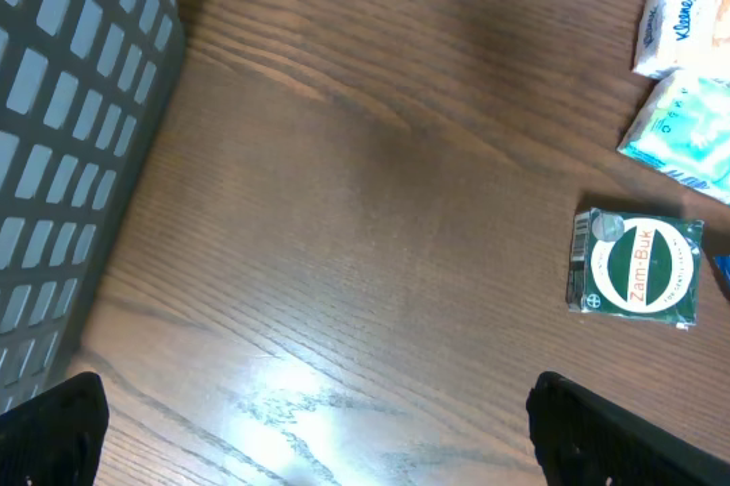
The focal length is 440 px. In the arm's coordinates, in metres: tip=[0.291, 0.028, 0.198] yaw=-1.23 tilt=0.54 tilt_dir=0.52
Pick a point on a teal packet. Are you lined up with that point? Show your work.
Teal packet: pixel (683, 137)
Spot straight below the gripper: (342, 317)
Gap right in the picture ≈ 0.198 m
Gap up in the picture ≈ 0.110 m
Picture right, in the arm's axes = (cos(yaw), sin(yaw)) = (cos(-1.23), sin(-1.23)) = (0.334, -0.942)
Picture up, in the arm's axes = (-sin(yaw), cos(yaw)) = (0.942, 0.334)
Move = gap right * picture right + gap up * picture up = 0.198 * (0.334, -0.942) + 0.110 * (0.942, 0.334) = (0.170, -0.150) m
Goal = tip + move = (0.291, 0.028) + (0.170, -0.150) = (0.461, -0.122) m
Length of the move = sqrt(0.170^2 + (-0.150)^2) = 0.227 m
Lined up (within 0.02 m)? 0.227 >= 0.02, so no
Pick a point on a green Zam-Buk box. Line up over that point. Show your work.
Green Zam-Buk box: pixel (636, 250)
Spot straight below the gripper: (342, 317)
Gap right in the picture ≈ 0.174 m
Gap up in the picture ≈ 0.044 m
Picture right, in the arm's axes = (cos(yaw), sin(yaw)) = (cos(-1.23), sin(-1.23)) = (0.334, -0.942)
Picture up, in the arm's axes = (-sin(yaw), cos(yaw)) = (0.942, 0.334)
Move = gap right * picture right + gap up * picture up = 0.174 * (0.334, -0.942) + 0.044 * (0.942, 0.334) = (0.100, -0.149) m
Goal = tip + move = (0.291, 0.028) + (0.100, -0.149) = (0.391, -0.121) m
Length of the move = sqrt(0.100^2 + (-0.149)^2) = 0.179 m
Already lined up (within 0.02 m)? 0.179 >= 0.02, so no
